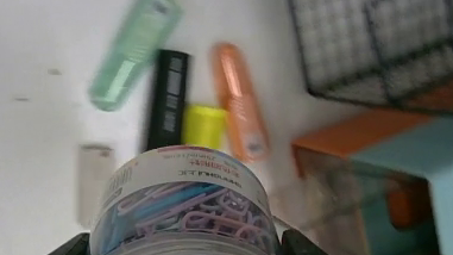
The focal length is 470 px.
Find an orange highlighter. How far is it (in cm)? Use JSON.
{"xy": [234, 91], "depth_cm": 32.9}
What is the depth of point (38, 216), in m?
0.315
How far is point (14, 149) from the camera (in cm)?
30.2
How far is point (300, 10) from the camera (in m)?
0.347
